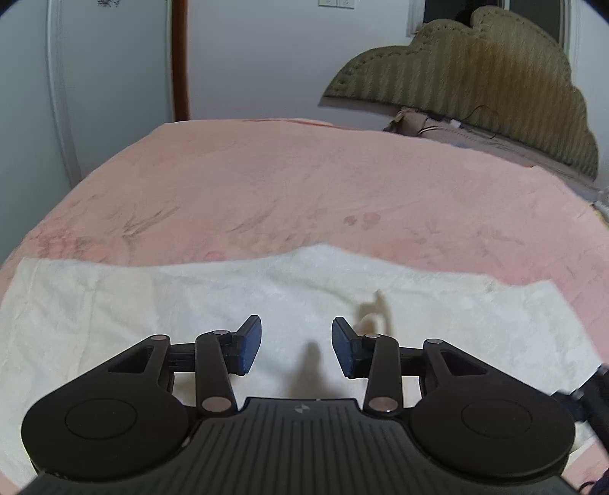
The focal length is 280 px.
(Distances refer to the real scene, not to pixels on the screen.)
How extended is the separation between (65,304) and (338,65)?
143.4cm

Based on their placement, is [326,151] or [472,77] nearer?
[326,151]

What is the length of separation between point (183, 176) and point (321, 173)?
227 millimetres

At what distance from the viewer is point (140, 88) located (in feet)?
3.02

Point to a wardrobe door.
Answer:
[57, 96]

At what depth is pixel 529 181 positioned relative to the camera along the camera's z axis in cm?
59.7

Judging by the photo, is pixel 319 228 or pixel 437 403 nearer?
pixel 437 403

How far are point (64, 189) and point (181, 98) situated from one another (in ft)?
3.09

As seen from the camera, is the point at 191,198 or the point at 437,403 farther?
the point at 191,198

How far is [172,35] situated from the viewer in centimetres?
101.3

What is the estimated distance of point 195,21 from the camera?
1.01 metres

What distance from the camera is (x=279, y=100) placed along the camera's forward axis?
1.31m

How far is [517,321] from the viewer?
236mm

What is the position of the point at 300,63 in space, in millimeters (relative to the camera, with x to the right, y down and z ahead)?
(-9, -945, 1174)

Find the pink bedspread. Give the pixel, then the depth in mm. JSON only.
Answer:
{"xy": [304, 183], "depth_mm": 434}

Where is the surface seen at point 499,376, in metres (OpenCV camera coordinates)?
(0.059, 0.036, 0.064)

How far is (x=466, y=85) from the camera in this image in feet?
3.56

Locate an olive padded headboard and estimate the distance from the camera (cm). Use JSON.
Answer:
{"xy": [475, 88], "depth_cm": 108.0}

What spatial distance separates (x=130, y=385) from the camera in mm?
62

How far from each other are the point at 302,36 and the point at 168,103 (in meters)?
0.76
